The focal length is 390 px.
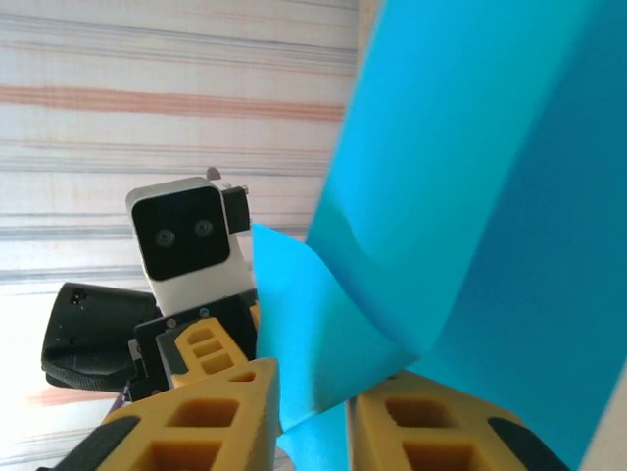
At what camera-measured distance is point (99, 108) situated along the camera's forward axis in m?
0.64

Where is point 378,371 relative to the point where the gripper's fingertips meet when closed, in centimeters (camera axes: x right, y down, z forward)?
(1.2, -0.7, -2.0)

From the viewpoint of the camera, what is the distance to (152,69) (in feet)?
2.11

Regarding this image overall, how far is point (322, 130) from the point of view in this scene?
725mm

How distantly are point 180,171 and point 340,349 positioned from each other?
0.66 meters

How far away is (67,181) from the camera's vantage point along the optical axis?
0.64 m

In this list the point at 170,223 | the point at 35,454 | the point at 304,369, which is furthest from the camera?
the point at 35,454

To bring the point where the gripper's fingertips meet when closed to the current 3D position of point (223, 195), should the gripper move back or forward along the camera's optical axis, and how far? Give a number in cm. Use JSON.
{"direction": "forward", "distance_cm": 9.6}

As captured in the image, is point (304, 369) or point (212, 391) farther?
point (304, 369)

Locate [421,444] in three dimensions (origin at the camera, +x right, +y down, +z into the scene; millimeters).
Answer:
(17, 32, 59)

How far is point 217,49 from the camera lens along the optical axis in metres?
0.66

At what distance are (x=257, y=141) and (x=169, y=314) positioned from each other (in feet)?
1.81

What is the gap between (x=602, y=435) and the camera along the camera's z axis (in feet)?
0.83

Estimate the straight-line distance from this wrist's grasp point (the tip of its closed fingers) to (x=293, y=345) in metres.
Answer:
0.009

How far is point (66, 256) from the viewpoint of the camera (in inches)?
25.64

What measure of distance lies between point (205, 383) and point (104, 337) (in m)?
0.19

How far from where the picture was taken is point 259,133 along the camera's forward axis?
2.300 feet

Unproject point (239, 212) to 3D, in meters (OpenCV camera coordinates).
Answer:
(-0.036, -0.010, 0.196)

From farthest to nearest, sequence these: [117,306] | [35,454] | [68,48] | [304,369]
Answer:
[35,454] → [68,48] → [117,306] → [304,369]

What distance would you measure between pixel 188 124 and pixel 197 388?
665 mm

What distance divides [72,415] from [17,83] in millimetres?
565

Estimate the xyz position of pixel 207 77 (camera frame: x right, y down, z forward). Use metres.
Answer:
(-0.180, -0.270, 0.665)

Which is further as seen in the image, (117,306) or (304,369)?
(117,306)

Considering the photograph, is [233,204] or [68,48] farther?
[68,48]

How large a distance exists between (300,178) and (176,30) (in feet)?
1.06

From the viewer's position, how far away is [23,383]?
0.67 meters

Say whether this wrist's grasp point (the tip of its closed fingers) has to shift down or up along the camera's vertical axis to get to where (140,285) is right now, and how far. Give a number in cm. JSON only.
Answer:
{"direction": "down", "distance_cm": 5.7}
